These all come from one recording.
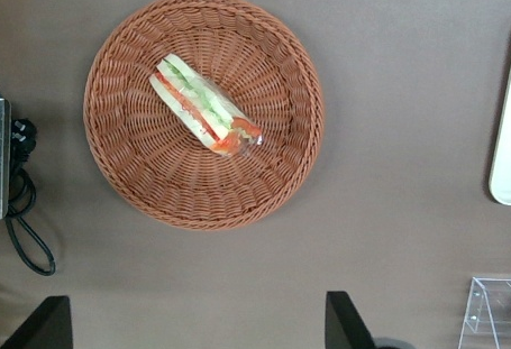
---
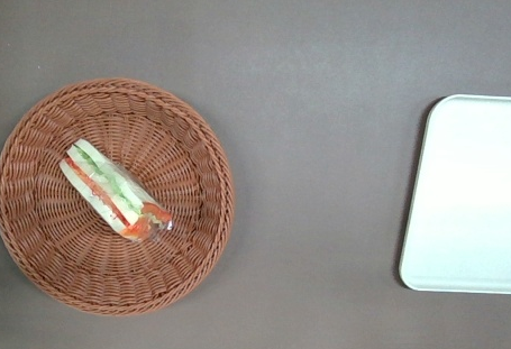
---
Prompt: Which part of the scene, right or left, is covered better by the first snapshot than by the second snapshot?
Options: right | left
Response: left

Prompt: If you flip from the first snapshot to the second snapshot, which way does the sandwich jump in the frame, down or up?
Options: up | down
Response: down

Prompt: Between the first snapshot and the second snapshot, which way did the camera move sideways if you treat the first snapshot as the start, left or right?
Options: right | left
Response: right

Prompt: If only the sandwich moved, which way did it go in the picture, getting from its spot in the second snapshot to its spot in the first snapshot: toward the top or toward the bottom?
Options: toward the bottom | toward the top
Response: toward the top

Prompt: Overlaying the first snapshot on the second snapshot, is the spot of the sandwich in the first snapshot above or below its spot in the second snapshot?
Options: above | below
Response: above

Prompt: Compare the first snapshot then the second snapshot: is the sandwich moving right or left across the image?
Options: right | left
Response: left

